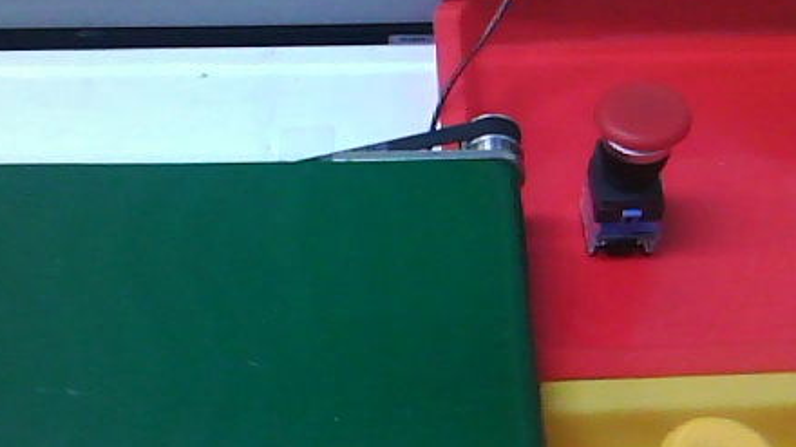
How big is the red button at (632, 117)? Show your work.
True span ≈ 3.6 cm
Edge pixels: (596, 117), (690, 117)
Span in the image = 690 − 596 = 94 px
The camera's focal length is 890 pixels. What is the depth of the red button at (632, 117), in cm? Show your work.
Distance from the camera = focal length × true span / span in the image = 890 × 3.6 / 94 = 34.1 cm
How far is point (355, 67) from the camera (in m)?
0.509
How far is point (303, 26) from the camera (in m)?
0.530
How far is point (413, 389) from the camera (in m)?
0.301
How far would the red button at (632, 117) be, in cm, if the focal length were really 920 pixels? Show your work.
Distance from the camera = focal length × true span / span in the image = 920 × 3.6 / 94 = 35.2 cm
